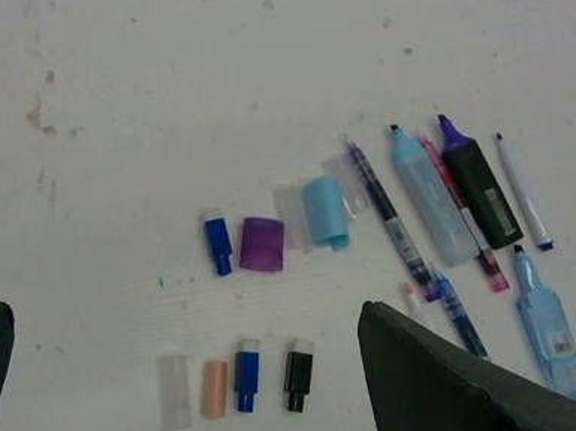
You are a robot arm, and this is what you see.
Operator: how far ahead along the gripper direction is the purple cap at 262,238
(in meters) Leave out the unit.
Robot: 0.143
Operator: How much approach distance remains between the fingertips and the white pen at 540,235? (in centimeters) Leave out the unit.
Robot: 16.9
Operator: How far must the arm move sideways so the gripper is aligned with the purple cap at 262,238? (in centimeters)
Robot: right by 3.1
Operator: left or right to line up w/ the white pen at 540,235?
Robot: right
